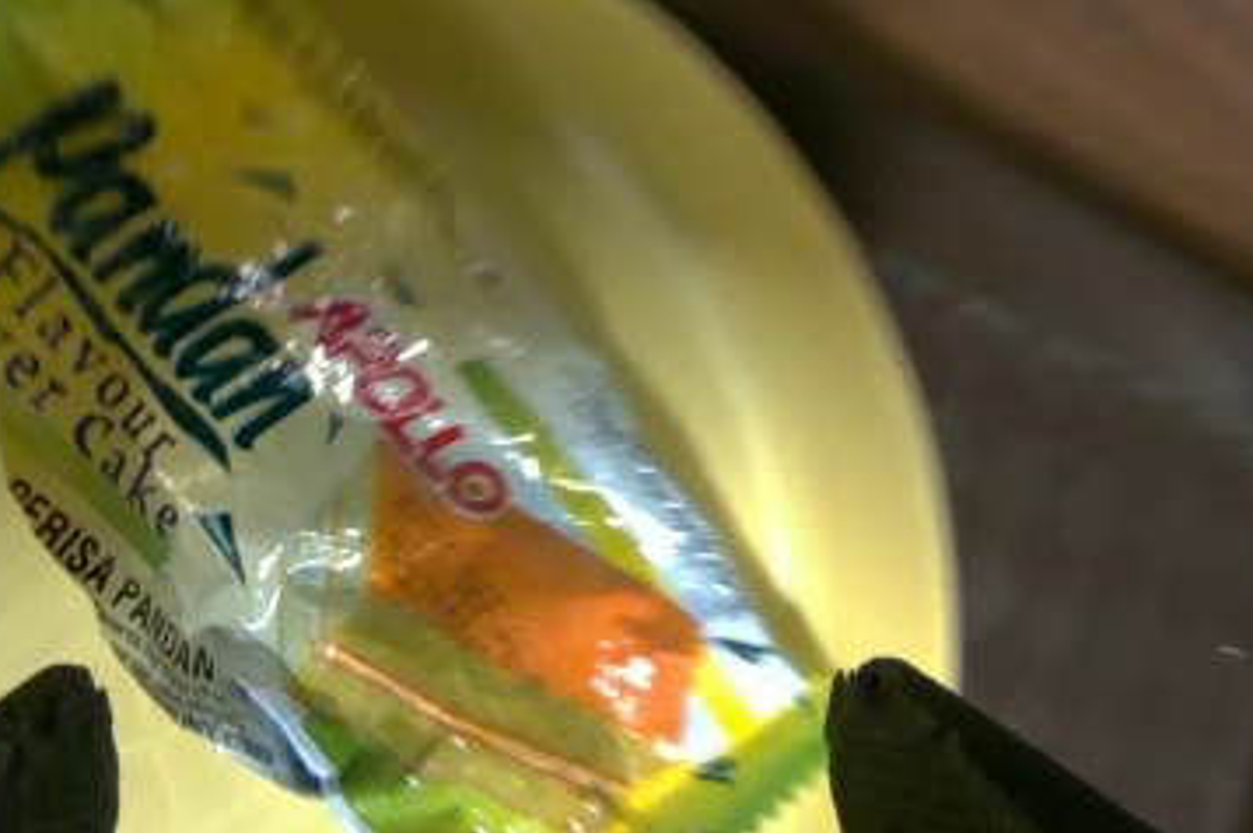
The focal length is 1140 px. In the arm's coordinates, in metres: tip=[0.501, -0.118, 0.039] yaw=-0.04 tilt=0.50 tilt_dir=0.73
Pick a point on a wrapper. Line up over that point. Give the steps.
Wrapper: at (379, 544)
Spot straight below the gripper: (360, 612)
Gap right in the image ~ 0.002 m
Gap up in the image ~ 0.007 m
Image right, in the arm's axes = (cos(yaw), sin(yaw)) = (cos(-0.04), sin(-0.04)) = (0.999, -0.040)
Image up, in the arm's axes = (-sin(yaw), cos(yaw)) = (0.040, 0.999)
Move = gap right * image right + gap up * image up = 0.002 * (0.999, -0.040) + 0.007 * (0.040, 0.999) = (0.002, 0.007) m
Goal = tip + move = (0.501, -0.118) + (0.002, 0.007) = (0.503, -0.111) m
Length of the move = sqrt(0.002**2 + 0.007**2) = 0.007 m
Lined up to begin with (within 0.02 m)? 0.007 < 0.02, so yes
